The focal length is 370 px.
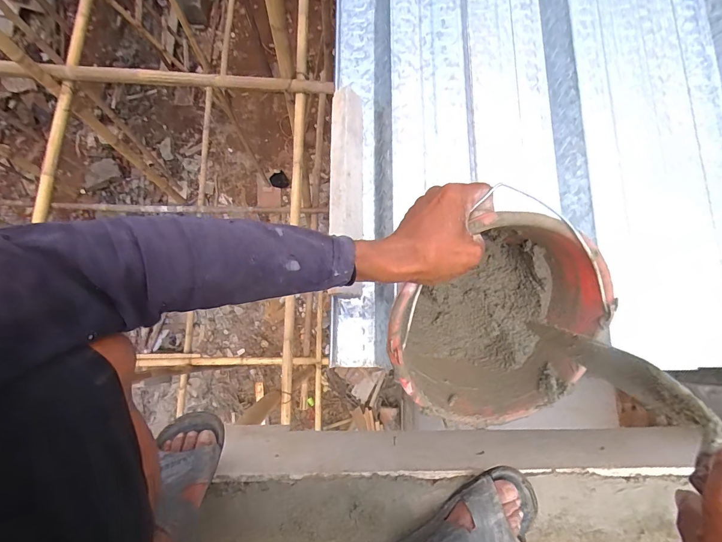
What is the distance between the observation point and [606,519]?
55.9 centimetres

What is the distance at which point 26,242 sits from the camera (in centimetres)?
24.4

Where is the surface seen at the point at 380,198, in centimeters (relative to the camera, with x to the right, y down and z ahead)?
(3.3, -12.4, 64.5)

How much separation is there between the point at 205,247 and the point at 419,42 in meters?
0.593

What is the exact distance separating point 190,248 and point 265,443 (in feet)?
1.838

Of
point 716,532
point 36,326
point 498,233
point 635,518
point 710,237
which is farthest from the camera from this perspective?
point 710,237

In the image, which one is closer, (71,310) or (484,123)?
(71,310)

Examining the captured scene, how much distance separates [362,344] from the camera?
2.020ft

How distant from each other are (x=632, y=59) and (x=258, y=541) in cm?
101.3

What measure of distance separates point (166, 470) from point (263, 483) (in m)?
0.138

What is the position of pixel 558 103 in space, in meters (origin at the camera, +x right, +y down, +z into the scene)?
(0.365, -0.310, 0.692)

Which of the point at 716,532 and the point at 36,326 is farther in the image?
the point at 36,326

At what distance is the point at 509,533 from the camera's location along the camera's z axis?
1.679ft

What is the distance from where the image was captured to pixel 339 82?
675 millimetres

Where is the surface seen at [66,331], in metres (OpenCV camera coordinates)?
(-0.189, 0.039, 0.240)

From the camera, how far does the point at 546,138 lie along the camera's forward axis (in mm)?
695

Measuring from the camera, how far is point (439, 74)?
0.660 meters

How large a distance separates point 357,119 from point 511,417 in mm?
536

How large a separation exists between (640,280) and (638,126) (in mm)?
269

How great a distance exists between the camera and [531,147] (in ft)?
2.217

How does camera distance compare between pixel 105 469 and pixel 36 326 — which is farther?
pixel 105 469

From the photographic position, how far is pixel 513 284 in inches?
19.99

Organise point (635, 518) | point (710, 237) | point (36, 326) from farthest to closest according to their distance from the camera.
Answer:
point (710, 237) > point (635, 518) > point (36, 326)
